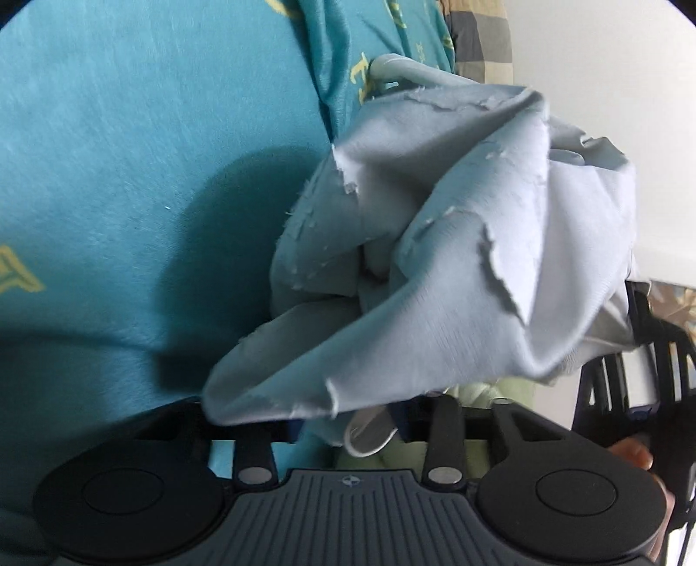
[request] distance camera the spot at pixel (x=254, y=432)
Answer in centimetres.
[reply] ~7.8 centimeters
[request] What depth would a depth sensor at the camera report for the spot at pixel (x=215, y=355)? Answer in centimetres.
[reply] ~12.1 centimeters
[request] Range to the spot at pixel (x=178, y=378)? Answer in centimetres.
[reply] ~10.2 centimeters
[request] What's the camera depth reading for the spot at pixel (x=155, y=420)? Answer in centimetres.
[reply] ~7.8 centimeters
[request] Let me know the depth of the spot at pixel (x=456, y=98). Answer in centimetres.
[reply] ~8.2 centimeters
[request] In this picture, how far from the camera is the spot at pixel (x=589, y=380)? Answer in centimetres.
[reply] ~16.1 centimeters
